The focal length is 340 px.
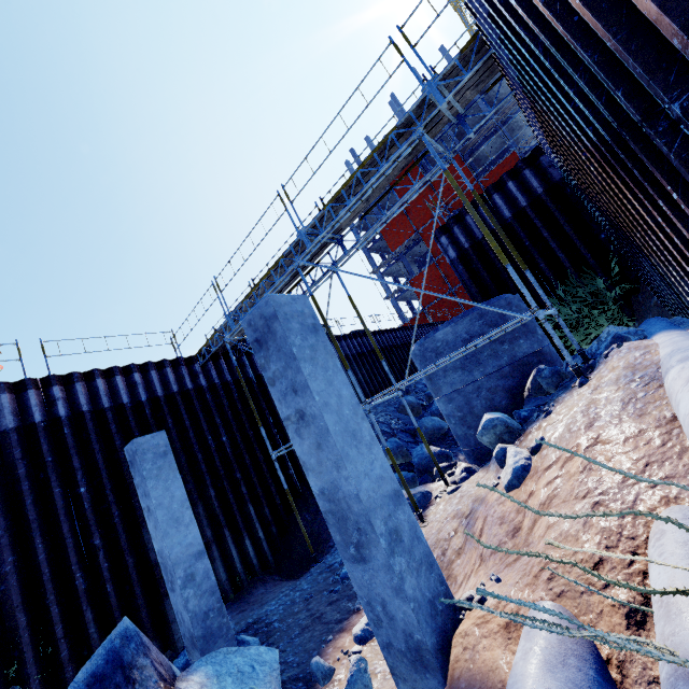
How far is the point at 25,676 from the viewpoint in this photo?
22.2 ft

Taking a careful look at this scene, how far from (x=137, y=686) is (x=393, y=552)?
11.0ft

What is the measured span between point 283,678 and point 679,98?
7201 millimetres

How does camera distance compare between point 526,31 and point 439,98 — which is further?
point 439,98

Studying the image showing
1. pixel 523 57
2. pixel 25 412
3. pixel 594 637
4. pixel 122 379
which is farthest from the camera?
pixel 122 379

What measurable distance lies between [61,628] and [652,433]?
11.1 metres

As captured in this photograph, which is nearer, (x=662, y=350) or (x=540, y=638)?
(x=540, y=638)

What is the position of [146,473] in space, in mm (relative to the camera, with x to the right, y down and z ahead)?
(-3768, 2454, 6570)

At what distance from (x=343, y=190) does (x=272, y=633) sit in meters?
9.26

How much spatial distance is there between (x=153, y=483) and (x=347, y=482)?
506 cm

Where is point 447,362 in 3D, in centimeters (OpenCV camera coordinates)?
(242, 42, 809)

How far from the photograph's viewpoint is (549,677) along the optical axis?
6.63ft

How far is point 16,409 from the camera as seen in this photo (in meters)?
8.67

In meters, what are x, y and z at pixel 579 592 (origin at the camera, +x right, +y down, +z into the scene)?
(1.68, 1.77, 2.46)

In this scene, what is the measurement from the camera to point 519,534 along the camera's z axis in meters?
3.79

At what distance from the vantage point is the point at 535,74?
3916 mm

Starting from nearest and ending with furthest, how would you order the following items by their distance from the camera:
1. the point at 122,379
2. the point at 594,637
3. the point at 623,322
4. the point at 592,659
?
the point at 594,637 → the point at 592,659 → the point at 623,322 → the point at 122,379

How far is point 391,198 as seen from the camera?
4562cm

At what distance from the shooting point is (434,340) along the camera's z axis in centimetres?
894

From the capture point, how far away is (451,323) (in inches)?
344

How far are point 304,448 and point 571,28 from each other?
3857 mm

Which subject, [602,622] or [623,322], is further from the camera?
[623,322]

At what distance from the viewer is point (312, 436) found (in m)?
3.55
